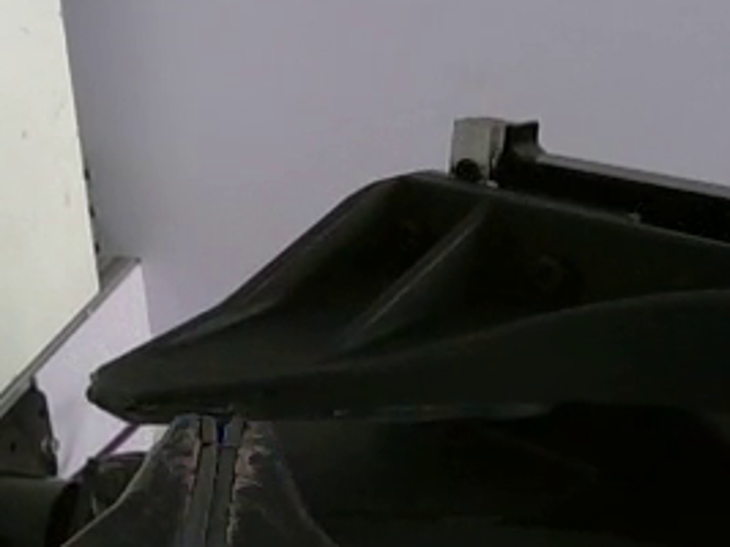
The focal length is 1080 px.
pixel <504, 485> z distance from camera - 179 mm
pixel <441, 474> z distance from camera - 182 mm
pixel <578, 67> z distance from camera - 722 mm
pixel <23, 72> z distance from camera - 648 mm
